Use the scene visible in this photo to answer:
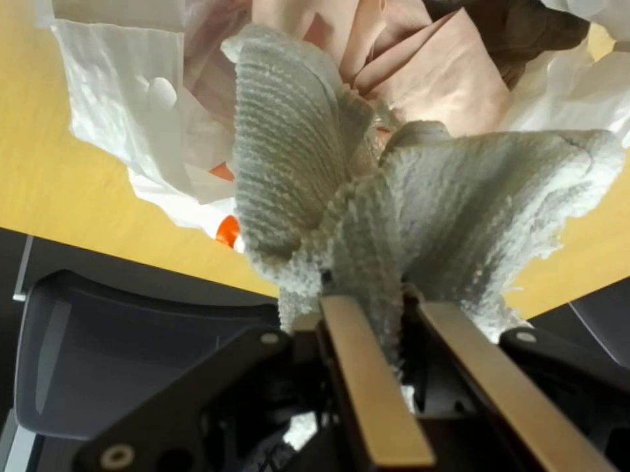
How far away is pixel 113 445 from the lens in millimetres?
78

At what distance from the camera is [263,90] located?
16.2 cm

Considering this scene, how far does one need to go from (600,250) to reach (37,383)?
89.3 cm

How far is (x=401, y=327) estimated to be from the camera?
5.68 inches

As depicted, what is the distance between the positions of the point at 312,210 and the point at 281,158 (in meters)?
0.021

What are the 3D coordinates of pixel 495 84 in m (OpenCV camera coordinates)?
(0.112, -0.095, 0.313)

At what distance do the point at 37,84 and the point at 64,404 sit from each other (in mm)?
606

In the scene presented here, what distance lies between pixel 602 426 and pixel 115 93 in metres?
0.244

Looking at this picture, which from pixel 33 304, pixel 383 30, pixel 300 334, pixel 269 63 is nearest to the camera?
pixel 300 334

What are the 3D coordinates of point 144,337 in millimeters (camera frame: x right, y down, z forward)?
(-337, 202, 927)

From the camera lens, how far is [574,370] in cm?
11.4

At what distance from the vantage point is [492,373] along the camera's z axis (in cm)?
10.2

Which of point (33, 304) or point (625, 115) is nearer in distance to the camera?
point (625, 115)

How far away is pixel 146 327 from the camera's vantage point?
0.941m

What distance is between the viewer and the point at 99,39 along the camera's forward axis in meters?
0.233

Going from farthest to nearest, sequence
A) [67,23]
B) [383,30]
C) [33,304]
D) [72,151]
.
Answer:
[33,304], [72,151], [383,30], [67,23]

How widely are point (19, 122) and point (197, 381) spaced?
47.6 centimetres

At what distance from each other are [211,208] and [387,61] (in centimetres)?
14.9

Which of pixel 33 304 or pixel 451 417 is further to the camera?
pixel 33 304

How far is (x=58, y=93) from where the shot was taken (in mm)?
435

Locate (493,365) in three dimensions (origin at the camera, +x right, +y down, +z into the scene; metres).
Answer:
(0.038, 0.028, 0.106)

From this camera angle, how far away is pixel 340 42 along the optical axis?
0.293 meters

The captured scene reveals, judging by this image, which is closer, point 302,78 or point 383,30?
point 302,78
